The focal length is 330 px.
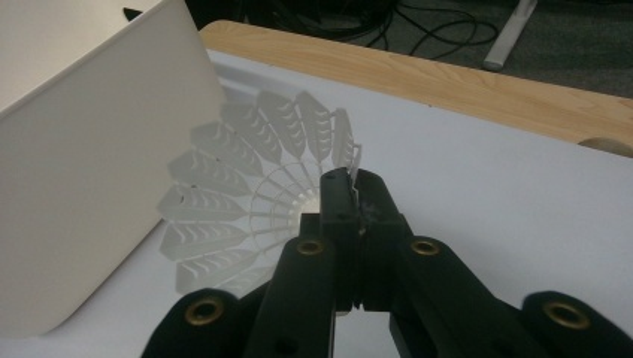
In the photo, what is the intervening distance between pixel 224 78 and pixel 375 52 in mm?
194

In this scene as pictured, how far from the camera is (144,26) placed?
7.88 inches

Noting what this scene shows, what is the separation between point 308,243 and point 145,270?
237mm

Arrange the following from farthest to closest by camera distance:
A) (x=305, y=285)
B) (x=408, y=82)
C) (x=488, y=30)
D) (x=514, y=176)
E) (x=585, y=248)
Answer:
1. (x=488, y=30)
2. (x=408, y=82)
3. (x=514, y=176)
4. (x=585, y=248)
5. (x=305, y=285)

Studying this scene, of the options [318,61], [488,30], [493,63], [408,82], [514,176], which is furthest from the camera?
[488,30]

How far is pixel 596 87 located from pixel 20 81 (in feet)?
5.00

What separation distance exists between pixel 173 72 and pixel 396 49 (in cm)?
137.8

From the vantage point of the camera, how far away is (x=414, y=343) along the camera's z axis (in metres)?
0.07

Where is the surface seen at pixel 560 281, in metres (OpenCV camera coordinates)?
(0.159, 0.067, 0.209)

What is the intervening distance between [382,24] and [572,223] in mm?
1555

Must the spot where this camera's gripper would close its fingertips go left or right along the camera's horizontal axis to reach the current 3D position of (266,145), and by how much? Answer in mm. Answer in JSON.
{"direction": "left", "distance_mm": 33}

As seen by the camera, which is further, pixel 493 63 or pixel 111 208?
pixel 493 63

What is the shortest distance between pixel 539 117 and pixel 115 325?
41.1cm

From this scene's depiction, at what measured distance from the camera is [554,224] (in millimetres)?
232

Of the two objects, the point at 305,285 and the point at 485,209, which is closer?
the point at 305,285

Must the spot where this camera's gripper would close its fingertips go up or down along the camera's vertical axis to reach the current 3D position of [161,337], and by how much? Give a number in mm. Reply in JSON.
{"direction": "down", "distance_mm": 19}

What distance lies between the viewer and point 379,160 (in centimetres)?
28.9

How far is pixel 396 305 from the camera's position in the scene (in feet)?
0.25

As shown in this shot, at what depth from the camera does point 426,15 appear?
5.080 feet

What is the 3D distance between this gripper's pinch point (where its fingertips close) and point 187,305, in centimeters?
6.4

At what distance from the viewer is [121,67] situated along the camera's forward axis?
198mm

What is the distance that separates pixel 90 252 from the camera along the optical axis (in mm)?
230

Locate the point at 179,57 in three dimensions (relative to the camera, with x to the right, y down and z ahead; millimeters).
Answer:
(-98, -87, 232)

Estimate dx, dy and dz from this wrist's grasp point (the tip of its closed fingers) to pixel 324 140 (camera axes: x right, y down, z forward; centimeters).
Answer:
(-0.5, -2.5, 4.8)

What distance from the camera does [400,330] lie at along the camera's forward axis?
0.07m

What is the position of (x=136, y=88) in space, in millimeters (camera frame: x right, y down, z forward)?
(-118, -59, 212)

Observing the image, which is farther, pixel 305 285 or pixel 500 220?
pixel 500 220
